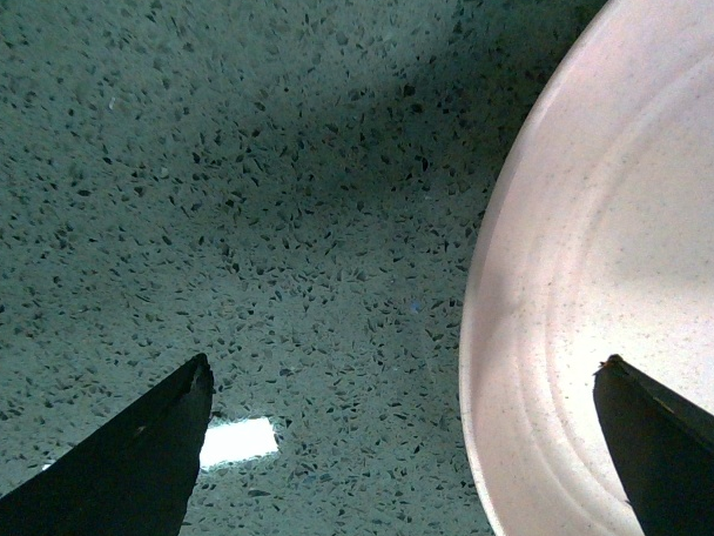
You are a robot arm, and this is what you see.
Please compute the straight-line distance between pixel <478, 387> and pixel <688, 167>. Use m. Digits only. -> 0.080
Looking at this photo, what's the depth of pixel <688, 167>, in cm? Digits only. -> 12.1
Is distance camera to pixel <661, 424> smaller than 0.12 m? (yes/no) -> Yes
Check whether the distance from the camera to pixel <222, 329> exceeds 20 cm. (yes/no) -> No
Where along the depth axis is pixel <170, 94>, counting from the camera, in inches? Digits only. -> 4.7
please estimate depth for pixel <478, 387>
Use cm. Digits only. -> 11.2
